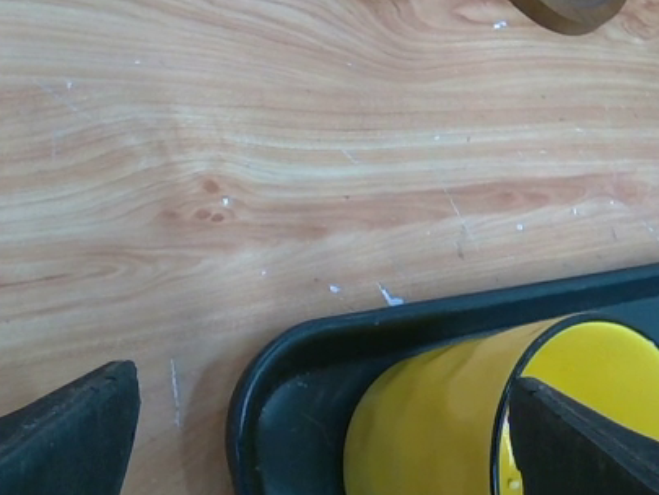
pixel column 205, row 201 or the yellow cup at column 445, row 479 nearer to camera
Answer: yellow cup at column 445, row 479
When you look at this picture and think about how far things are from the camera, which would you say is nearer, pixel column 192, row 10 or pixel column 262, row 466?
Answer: pixel column 262, row 466
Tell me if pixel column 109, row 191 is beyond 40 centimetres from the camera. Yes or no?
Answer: no
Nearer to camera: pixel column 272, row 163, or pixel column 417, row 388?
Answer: pixel column 417, row 388
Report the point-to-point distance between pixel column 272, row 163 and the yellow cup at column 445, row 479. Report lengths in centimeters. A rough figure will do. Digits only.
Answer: 13
